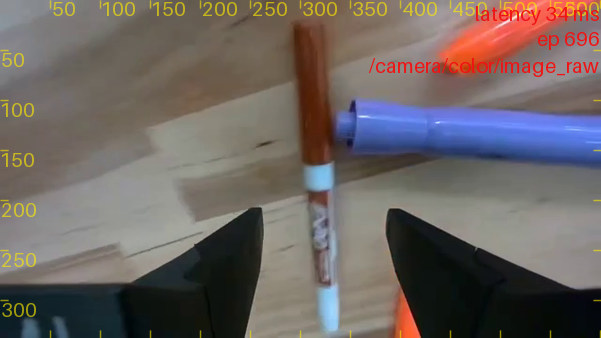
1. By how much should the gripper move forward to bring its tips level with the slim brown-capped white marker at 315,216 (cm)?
1.2 cm
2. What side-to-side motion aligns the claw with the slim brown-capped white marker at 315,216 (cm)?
0.5 cm to the left
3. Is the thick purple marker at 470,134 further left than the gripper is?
no
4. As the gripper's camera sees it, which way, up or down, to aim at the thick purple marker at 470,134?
up
